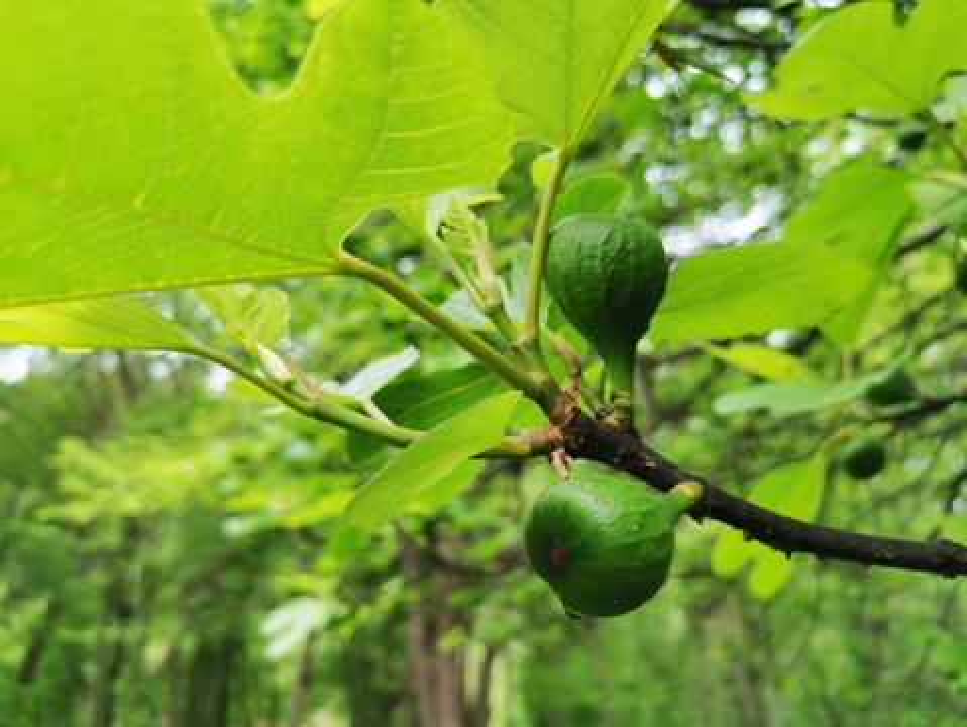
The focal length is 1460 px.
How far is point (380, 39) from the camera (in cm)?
26.6
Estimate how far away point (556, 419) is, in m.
0.34
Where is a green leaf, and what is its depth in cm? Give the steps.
Position in the image: (756, 291)
Opposite edges: (659, 309), (867, 271)
Apparent span = √((867 − 659)² + (309 − 271)²) = 211 px
Actual span ≈ 5.5 cm
Distance = focal length × actual span ÷ apparent span = 1460 × 5.5 ÷ 211 = 38.1 cm
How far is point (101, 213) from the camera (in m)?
0.27
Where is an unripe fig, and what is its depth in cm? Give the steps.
Position in the image: (608, 285)
Opposite edges: (592, 215), (628, 388)
Apparent span = √((628 − 592)² + (388 − 215)²) = 177 px
Actual span ≈ 4.3 cm
Distance = focal length × actual span ÷ apparent span = 1460 × 4.3 ÷ 177 = 35.5 cm
